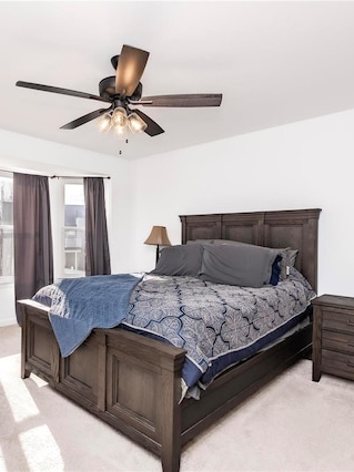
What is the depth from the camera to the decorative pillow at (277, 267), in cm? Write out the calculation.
Edges: (280, 252), (275, 285)
Physical size parallel to the image plane ≈ 32.5 cm
Apparent size = sqrt((280 - 275)^2 + (285 - 252)^2) = 33 px
Focal length ≈ 330 px
Depth = focal length * physical size / apparent size = 330 * 32.5 / 33 = 325.0 cm
